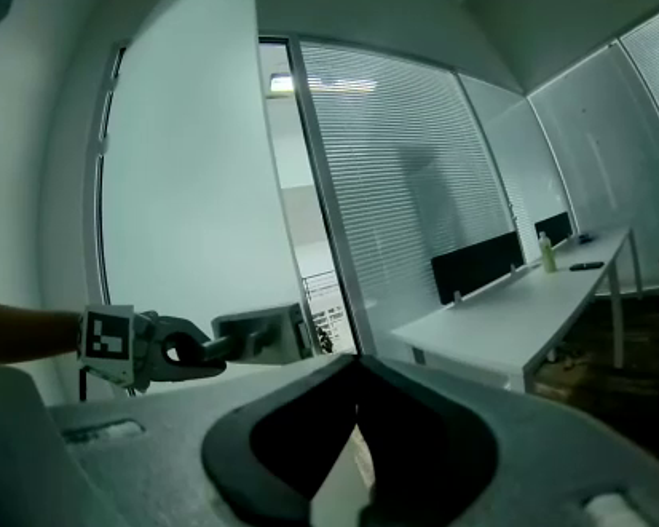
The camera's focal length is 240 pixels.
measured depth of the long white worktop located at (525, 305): 71.1 cm.
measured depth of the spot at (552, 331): 48.1 cm.
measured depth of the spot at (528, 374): 43.2 cm.
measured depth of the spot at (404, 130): 111.9 cm.
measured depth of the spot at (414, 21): 124.1 cm.
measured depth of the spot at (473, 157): 125.8 cm.
